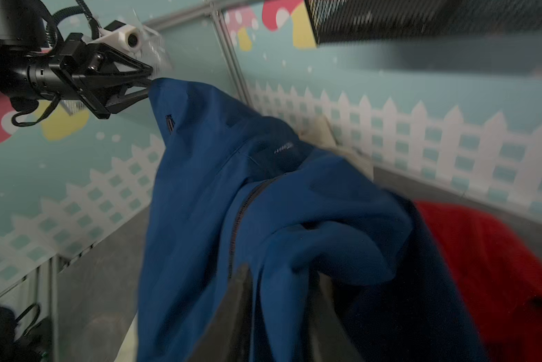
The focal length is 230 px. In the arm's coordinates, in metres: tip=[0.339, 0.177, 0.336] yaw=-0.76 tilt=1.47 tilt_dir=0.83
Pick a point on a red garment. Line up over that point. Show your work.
Red garment: pixel (529, 326)
Going straight down, the gripper lands at: (277, 280)
Gap right in the image: about 0.223 m
Gap up in the image: about 0.069 m (measured parallel to the ground, though from here the point appears below the landing spot)
Image right, in the arm's axes = (cos(yaw), sin(yaw)) = (cos(-0.76), sin(-0.76)) = (0.725, -0.689)
Image up, in the arm's axes = (-sin(yaw), cos(yaw)) = (0.689, 0.725)
Move = gap right * image right + gap up * image up = 0.223 * (0.725, -0.689) + 0.069 * (0.689, 0.725) = (0.209, -0.104) m
New position = tip + move = (0.339, 0.177) + (0.209, -0.104) = (0.548, 0.073) m
Length of the move = sqrt(0.209^2 + (-0.104)^2) = 0.233 m
Already lined up (within 0.02 m)? 0.233 >= 0.02, so no
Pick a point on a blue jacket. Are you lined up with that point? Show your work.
Blue jacket: pixel (233, 150)
Going straight down, the gripper lands at: (277, 280)
Gap right in the image: about -0.058 m
Gap up in the image: about 0.163 m
Image right, in the arm's axes = (cos(yaw), sin(yaw)) = (cos(-0.76), sin(-0.76)) = (0.725, -0.689)
Image up, in the arm's axes = (-sin(yaw), cos(yaw)) = (0.689, 0.725)
Move = gap right * image right + gap up * image up = -0.058 * (0.725, -0.689) + 0.163 * (0.689, 0.725) = (0.070, 0.158) m
New position = tip + move = (0.339, 0.177) + (0.070, 0.158) = (0.409, 0.335) m
Length of the move = sqrt(0.070^2 + 0.158^2) = 0.173 m
Lined up (within 0.02 m)? 0.173 >= 0.02, so no
